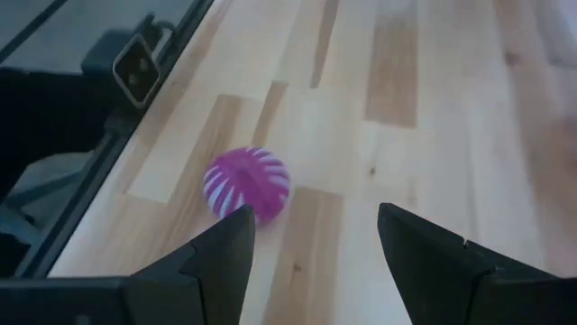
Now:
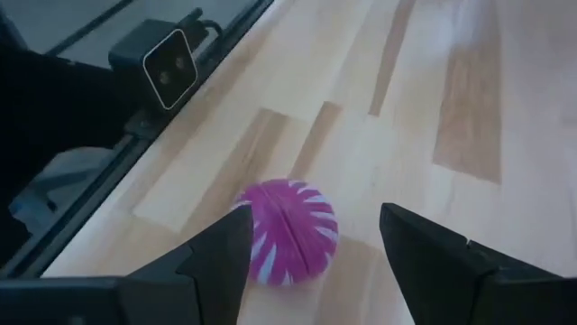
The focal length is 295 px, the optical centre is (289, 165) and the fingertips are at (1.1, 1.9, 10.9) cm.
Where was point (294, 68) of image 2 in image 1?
[243, 55]
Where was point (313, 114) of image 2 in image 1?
[264, 92]
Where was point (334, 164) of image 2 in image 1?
[285, 131]
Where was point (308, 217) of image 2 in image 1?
[265, 171]
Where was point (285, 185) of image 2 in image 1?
[245, 151]
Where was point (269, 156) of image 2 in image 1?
[232, 132]
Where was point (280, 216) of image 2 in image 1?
[244, 173]
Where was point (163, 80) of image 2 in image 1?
[133, 81]
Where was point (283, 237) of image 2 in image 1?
[248, 188]
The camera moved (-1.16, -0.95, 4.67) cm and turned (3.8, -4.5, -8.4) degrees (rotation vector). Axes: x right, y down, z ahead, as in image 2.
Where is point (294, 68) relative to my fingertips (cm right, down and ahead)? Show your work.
In image 1: (243, 55)
Lens distortion: small
Corrected for the turn = (243, 55) rotated by (-3.8, 4.5, 8.4) degrees = (282, 74)
Shift in x = 282 - 294 = -12 px
Pixels from centre = 282 - 289 = -7 px
Depth = (focal length · move right - pixels from centre · move ahead) / shift = (295 · (-1.16) - (-7) · 4.67) / (-12) = (-342.2 - (-32.69)) / (-12) = -309.51 / (-12) = 25.8 cm
Right of the camera = (x - centre x) · depth / focal length = (294 - 289) · 25.8 / 295 = 0.4 cm
Down from the camera = (y - centre y) · depth / focal length = (68 - 165) · 25.8 / 295 = -8.5 cm
Offset = (right, down, depth) - fingertips = (0.4, -8.5, 25.8) - (1.1, 1.9, 10.9) = (-0.7, -10.4, 14.9) cm
Between the fingers? no
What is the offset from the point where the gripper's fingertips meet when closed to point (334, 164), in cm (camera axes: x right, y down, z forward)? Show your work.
In image 1: (285, 131)
Lens distortion: small
Corrected for the turn = (285, 131) rotated by (-3.8, 4.5, 8.4) degrees = (312, 152)
Shift in x = 312 - 334 = -22 px
Pixels from centre = 312 - 289 = 23 px
Depth = (focal length · move right - pixels from centre · move ahead) / shift = (295 · (-1.16) - 23 · 4.67) / (-22) = (-342.2 - 107.41) / (-22) = -449.61 / (-22) = 20.4 cm
Right of the camera = (x - centre x) · depth / focal length = (334 - 289) · 20.4 / 295 = 3.1 cm
Down from the camera = (y - centre y) · depth / focal length = (164 - 165) · 20.4 / 295 = -0.1 cm
Offset = (right, down, depth) - fingertips = (3.1, -0.1, 20.4) - (1.1, 1.9, 10.9) = (2.0, -2.0, 9.5) cm
Between the fingers? no
